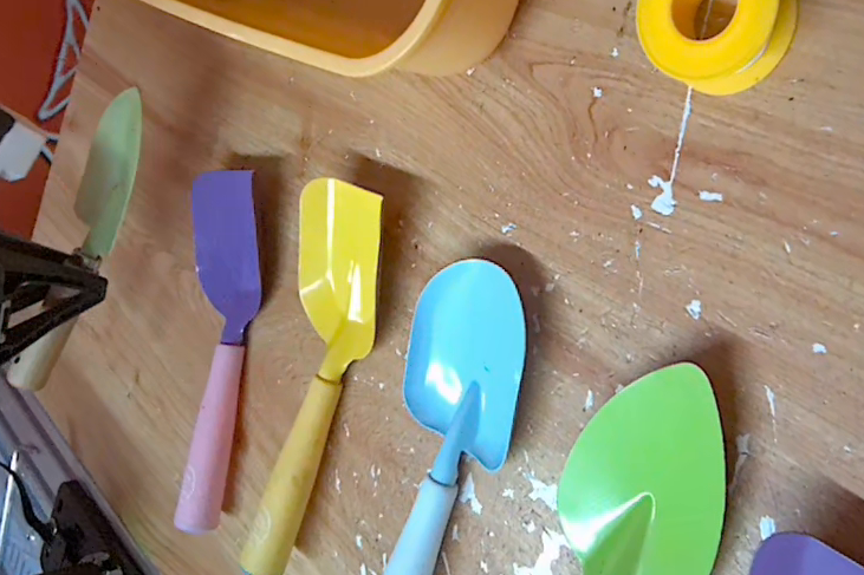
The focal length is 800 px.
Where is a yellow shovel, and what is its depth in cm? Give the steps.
Location: (335, 207)
Opposite edges: (287, 564), (352, 186)
Apparent span = √((352 - 287)² + (564 - 186)²) = 384 px
Actual span ≈ 19.5 cm
Distance = focal length × actual span / apparent span = 800 × 19.5 / 384 = 40.6 cm
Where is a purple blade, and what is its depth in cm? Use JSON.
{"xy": [225, 226], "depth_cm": 49.8}
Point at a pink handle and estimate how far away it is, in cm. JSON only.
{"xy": [216, 413], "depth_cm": 48.3}
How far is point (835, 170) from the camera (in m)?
0.298
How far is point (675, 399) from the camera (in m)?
0.310
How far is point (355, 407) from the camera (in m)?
0.437
